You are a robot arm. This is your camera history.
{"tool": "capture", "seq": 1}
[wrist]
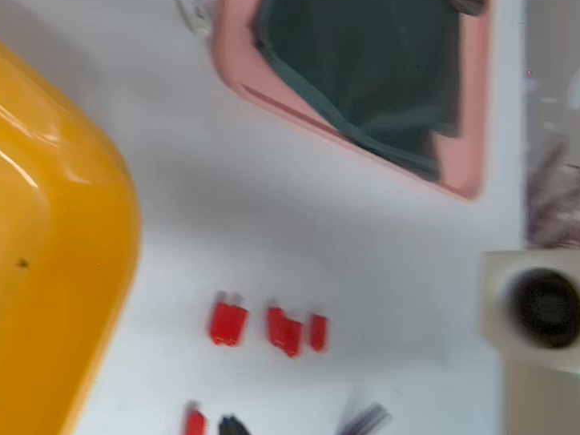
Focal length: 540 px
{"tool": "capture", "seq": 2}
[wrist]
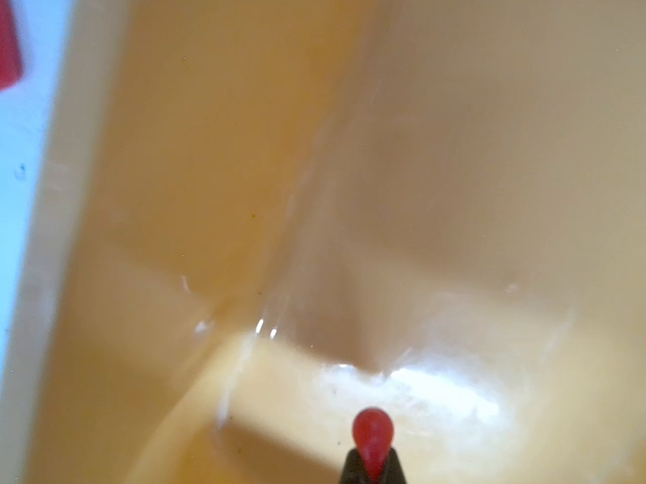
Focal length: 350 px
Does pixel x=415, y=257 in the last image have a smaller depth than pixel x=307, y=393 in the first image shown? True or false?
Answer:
true
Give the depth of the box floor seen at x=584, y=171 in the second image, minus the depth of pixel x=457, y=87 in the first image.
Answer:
-50.2 centimetres
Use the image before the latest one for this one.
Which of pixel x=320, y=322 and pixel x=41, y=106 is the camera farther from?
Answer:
pixel x=320, y=322
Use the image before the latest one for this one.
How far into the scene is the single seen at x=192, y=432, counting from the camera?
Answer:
34.5 centimetres
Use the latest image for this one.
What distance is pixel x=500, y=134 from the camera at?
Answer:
9.0 centimetres
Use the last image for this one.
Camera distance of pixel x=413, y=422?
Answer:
11.5 centimetres
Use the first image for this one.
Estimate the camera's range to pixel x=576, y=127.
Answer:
80.8 centimetres
